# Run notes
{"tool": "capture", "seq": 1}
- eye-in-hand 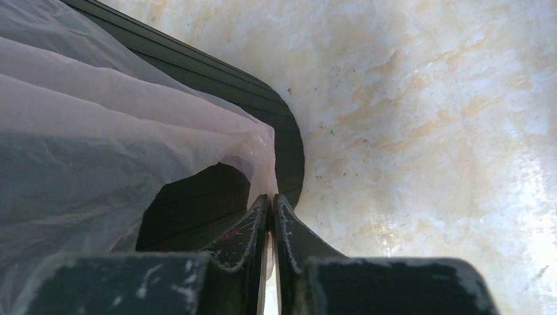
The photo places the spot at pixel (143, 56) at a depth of 151 mm.
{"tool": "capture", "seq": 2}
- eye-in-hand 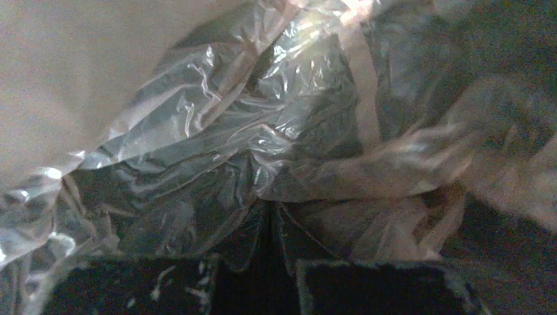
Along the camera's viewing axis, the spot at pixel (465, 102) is 117 mm out.
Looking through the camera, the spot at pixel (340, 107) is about 123 mm away.
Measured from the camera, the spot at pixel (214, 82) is 123 mm away.
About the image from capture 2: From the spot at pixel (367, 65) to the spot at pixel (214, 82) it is 65 mm.
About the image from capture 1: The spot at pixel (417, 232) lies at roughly 213 mm from the camera.
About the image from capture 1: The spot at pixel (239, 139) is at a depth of 173 mm.
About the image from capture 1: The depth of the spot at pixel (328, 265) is 33 mm.
